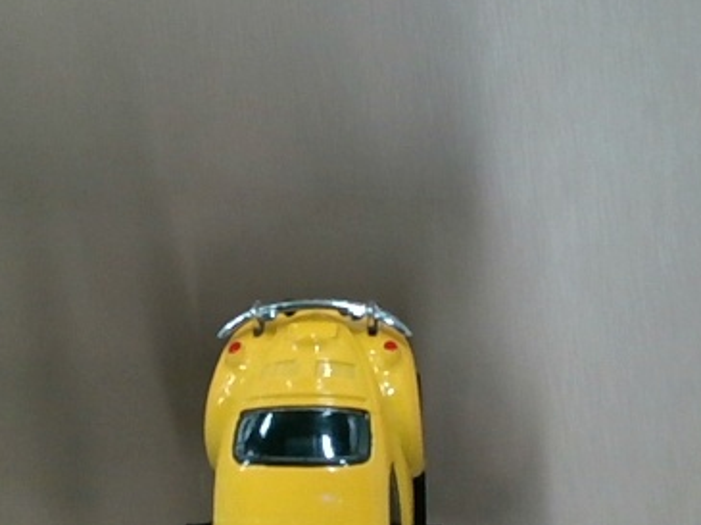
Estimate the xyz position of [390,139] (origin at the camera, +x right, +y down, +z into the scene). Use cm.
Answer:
(0.9, -2.7, 16.7)

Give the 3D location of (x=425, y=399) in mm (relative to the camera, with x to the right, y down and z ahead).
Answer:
(17, 32, 173)

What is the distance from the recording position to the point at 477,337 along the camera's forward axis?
17.0 cm

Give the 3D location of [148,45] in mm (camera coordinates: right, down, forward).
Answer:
(-45, -49, 168)

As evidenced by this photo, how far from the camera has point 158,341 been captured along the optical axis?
175 mm

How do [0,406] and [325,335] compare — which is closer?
[325,335]

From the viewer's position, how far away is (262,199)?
170mm

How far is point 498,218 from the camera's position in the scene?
0.549ft

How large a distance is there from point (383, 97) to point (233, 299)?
0.187 ft

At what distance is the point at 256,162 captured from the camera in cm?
16.9

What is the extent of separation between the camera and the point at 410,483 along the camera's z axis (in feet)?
0.50

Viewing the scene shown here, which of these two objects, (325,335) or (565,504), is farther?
(565,504)

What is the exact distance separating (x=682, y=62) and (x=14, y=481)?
0.603 ft

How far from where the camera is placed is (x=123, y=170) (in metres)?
0.17

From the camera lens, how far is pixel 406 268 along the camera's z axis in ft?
0.56

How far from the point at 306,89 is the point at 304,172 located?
1.8cm

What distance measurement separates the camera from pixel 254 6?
0.544ft

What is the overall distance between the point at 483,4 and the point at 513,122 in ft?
0.09

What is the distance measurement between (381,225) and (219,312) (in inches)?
1.67

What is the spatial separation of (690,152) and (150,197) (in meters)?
0.12

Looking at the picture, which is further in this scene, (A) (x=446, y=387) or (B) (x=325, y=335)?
(A) (x=446, y=387)
